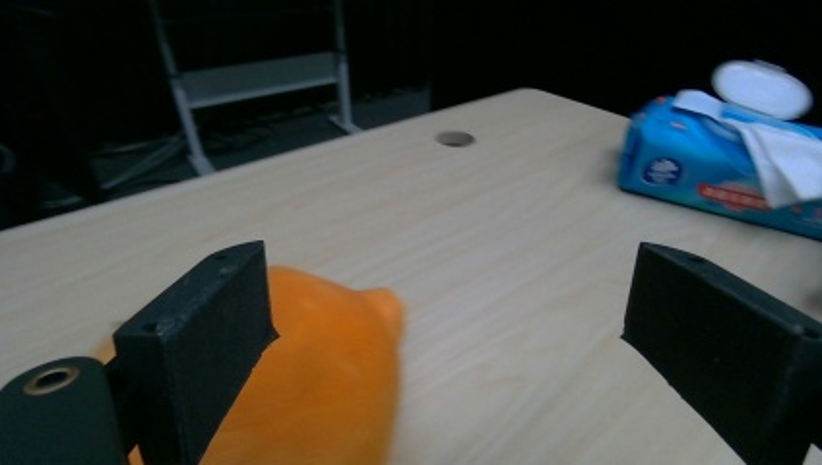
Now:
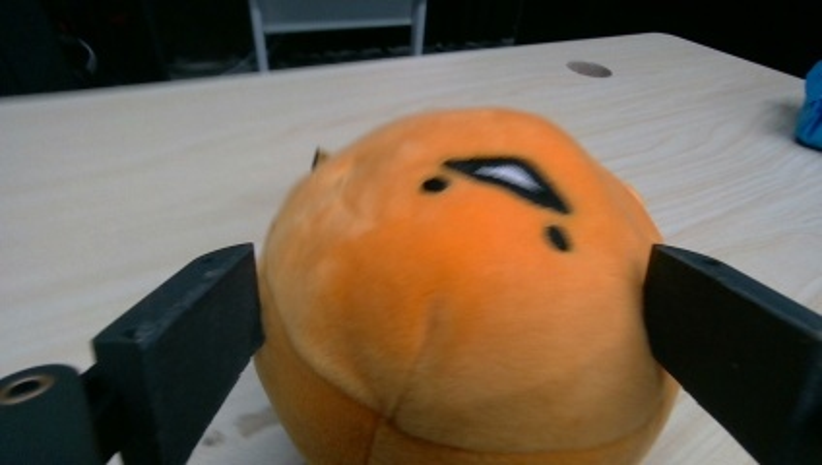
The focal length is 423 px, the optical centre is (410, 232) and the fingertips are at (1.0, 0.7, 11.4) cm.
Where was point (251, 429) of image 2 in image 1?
out of view
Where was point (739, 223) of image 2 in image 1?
[555, 280]
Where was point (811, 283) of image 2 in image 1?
[601, 330]
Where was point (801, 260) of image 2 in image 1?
[599, 308]
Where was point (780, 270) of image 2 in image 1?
[579, 321]
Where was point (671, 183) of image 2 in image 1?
[505, 249]
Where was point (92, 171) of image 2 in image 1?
out of view
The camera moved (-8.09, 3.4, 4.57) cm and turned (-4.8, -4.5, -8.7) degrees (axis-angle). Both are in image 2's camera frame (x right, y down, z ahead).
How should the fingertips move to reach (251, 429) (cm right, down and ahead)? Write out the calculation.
In image 1: out of view, so can't triangulate
Estimated depth ≈ 15.0 cm
Right of the camera = (x − centre x) × depth / focal length = (251 − 410) × 15.0 / 423 = -5.6 cm
Down from the camera = (y − centre y) × depth / focal length = (429 − 232) × 15.0 / 423 = 7.0 cm
Offset = (right, down, depth) − fingertips = (-5.6, 7.0, 15.0) − (1.0, 0.7, 11.4) = (-6.6, 6.3, 3.6) cm
Would closing now pinch that exact spot? no
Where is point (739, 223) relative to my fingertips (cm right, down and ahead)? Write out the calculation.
In image 1: (555, 280)
Lens distortion: small
Without the rotation = (555, 280) rotated by (4.8, 4.5, 8.7) degrees = (585, 270)
Shift in x = 585 − 739 = -154 px
Pixels from centre = 585 − 410 = 175 px
Depth = (focal length × move right − pixels from centre × move ahead) / shift = (423 × (-8.09) − 175 × 4.57) / (-154) = (-3422.07 − 799.75) / (-154) = -4221.82 / (-154) = 27.4 cm
Right of the camera ≈ 21.6 cm
Down from the camera ≈ -0.6 cm
Offset = (right, down, depth) − fingertips = (21.6, -0.6, 27.4) − (1.0, 0.7, 11.4) = (20.6, -1.3, 16.0) cm
Would closing now pinch that exact spot? no
